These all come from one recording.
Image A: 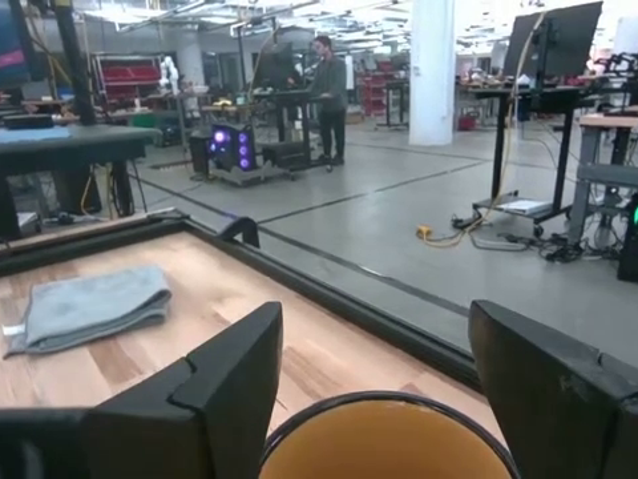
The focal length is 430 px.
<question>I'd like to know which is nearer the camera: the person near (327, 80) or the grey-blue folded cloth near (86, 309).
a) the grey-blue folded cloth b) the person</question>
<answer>a) the grey-blue folded cloth</answer>
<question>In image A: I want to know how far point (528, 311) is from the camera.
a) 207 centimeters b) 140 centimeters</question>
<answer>a) 207 centimeters</answer>
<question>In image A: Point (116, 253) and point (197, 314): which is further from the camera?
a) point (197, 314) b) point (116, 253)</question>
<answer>b) point (116, 253)</answer>
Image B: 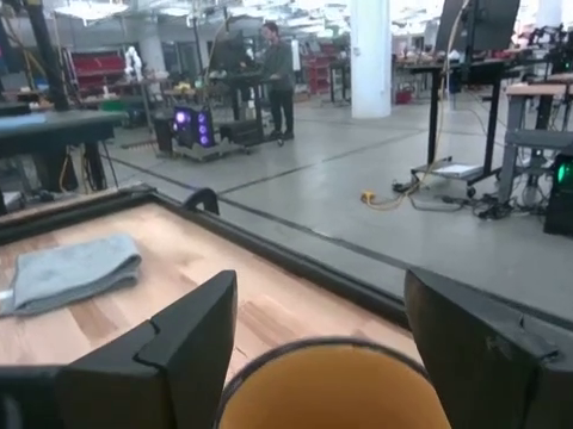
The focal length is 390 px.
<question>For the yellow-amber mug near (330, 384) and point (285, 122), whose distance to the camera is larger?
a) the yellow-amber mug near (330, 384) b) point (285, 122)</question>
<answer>b) point (285, 122)</answer>
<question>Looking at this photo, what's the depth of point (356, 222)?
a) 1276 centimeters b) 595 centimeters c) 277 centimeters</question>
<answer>c) 277 centimeters</answer>
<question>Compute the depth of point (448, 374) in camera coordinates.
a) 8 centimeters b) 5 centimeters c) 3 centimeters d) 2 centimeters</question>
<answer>a) 8 centimeters</answer>
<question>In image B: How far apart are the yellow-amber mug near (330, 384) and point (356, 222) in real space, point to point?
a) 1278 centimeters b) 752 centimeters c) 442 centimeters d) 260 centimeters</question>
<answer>d) 260 centimeters</answer>
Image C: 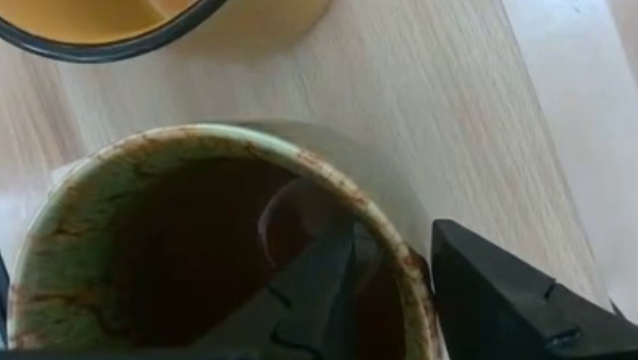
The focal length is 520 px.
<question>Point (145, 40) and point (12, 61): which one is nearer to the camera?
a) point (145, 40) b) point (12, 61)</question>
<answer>a) point (145, 40)</answer>
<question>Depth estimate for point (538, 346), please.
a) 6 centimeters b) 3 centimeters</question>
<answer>a) 6 centimeters</answer>
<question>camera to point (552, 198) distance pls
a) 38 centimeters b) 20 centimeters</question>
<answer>b) 20 centimeters</answer>
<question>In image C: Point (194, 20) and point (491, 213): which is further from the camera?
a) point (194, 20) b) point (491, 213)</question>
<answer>b) point (491, 213)</answer>
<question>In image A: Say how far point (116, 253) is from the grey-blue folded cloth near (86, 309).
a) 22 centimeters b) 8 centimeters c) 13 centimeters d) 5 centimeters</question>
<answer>a) 22 centimeters</answer>
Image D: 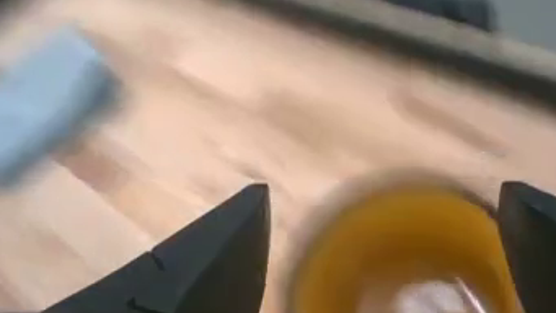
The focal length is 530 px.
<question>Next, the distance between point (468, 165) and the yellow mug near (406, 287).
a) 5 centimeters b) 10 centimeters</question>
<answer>b) 10 centimeters</answer>
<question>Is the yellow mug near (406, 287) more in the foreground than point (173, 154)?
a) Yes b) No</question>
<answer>a) Yes</answer>
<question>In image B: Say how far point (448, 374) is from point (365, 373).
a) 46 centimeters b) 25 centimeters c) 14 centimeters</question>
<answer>c) 14 centimeters</answer>
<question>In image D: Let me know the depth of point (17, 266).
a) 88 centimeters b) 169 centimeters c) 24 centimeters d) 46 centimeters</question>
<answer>d) 46 centimeters</answer>
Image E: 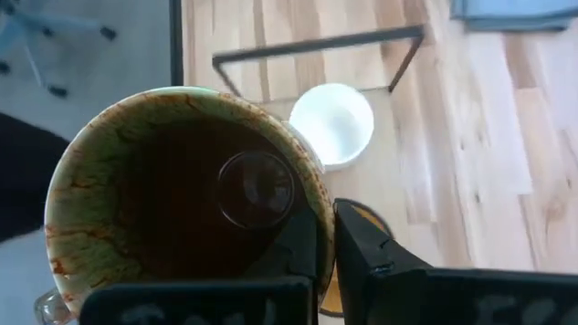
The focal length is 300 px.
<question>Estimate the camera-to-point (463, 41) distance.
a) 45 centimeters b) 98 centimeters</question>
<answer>a) 45 centimeters</answer>
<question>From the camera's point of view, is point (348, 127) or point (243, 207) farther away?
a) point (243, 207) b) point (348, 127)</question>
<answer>b) point (348, 127)</answer>
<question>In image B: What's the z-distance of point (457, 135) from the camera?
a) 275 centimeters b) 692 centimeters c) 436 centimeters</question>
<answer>c) 436 centimeters</answer>
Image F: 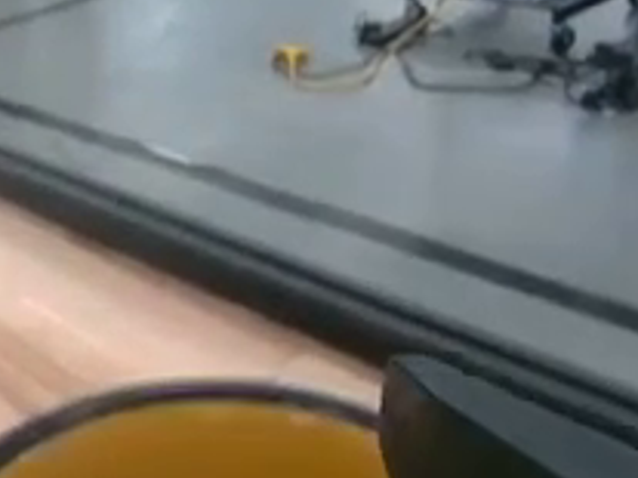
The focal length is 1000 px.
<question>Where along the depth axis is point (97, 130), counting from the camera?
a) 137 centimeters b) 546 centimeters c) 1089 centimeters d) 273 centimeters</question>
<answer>d) 273 centimeters</answer>
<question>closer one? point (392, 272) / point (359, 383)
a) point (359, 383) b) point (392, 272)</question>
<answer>a) point (359, 383)</answer>
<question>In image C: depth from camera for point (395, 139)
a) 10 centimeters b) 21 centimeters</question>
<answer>b) 21 centimeters</answer>
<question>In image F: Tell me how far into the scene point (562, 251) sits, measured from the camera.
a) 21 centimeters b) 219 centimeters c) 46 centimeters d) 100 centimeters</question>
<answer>b) 219 centimeters</answer>
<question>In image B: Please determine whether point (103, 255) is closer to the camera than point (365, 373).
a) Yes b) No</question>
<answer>b) No</answer>
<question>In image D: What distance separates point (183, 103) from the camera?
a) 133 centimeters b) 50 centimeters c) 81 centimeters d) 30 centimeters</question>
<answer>b) 50 centimeters</answer>
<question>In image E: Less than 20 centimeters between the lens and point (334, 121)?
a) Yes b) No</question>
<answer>b) No</answer>
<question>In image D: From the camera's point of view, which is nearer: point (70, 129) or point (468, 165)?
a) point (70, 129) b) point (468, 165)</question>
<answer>b) point (468, 165)</answer>
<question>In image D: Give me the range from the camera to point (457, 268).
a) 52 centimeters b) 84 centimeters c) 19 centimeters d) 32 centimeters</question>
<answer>d) 32 centimeters</answer>
